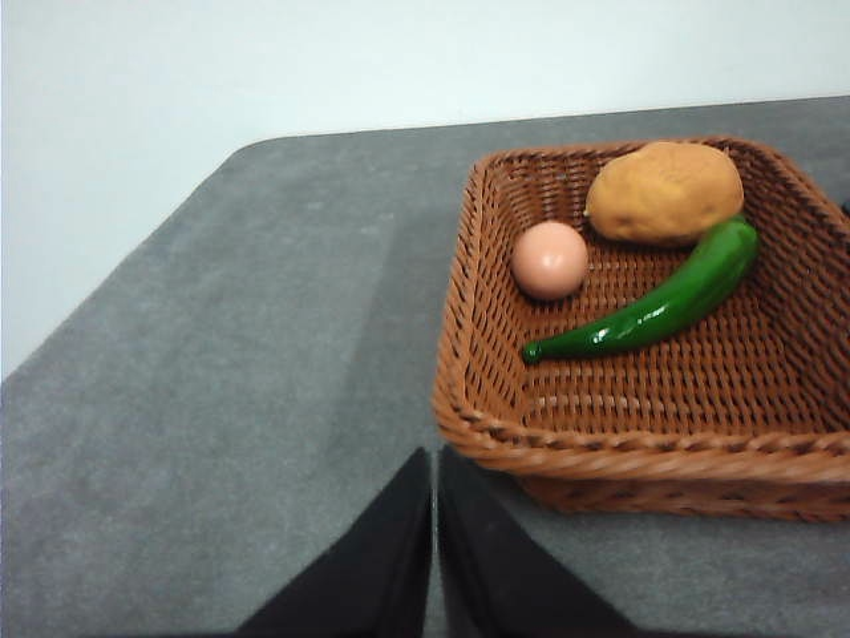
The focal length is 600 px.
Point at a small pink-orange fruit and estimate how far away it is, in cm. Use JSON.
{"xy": [550, 259], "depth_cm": 33.2}
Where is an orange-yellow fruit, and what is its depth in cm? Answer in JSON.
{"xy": [664, 192], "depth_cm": 35.5}
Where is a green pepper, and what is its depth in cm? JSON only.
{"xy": [658, 299], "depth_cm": 30.5}
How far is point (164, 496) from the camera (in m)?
0.27
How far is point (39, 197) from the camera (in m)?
0.74
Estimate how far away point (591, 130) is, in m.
0.65
